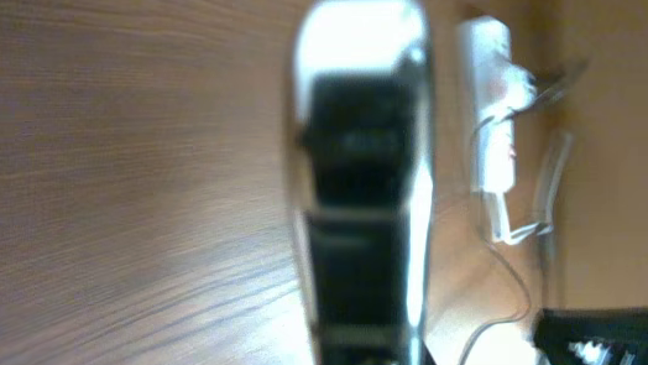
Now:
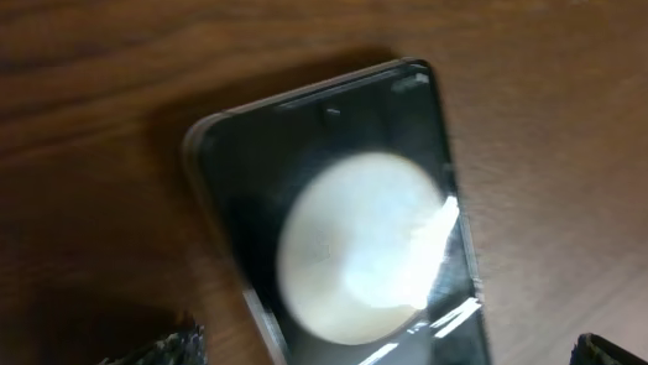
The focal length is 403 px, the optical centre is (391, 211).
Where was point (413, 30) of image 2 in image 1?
[246, 38]
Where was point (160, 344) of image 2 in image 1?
on the gripper
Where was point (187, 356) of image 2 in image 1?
on the gripper
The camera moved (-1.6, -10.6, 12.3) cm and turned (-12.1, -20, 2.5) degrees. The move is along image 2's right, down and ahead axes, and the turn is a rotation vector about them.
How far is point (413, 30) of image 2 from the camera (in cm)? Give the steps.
In image 1: (246, 38)
Lens distortion: small
Without the rotation = (246, 38) rotated by (12.1, 20, -2.5) degrees = (375, -54)
Disparity in y = -54 - 30 = -84 px
Pixels from centre = -54 - 211 = -265 px
Depth = (focal length × move down - pixels from centre × move ahead) / disparity = (403 × (-10.6) - (-265) × 12.3) / (-84) = (-4271.8 - (-3259.5)) / (-84) = -1012.3 / (-84) = 12.1 cm
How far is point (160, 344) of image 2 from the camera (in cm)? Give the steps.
In image 1: it moves with the camera, so can't triangulate
Depth ≈ 8.2 cm
